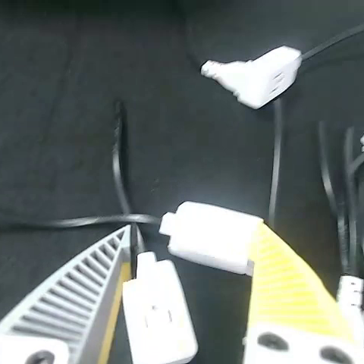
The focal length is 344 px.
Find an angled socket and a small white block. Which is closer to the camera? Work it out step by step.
Angled socket: pixel (259, 76), depth ≈ 25.5 cm
Small white block: pixel (156, 311), depth ≈ 17.3 cm
Depths: 17.3 < 25.5
Answer: small white block
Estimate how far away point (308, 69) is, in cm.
29.8
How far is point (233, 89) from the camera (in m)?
0.273
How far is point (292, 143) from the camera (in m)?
0.257
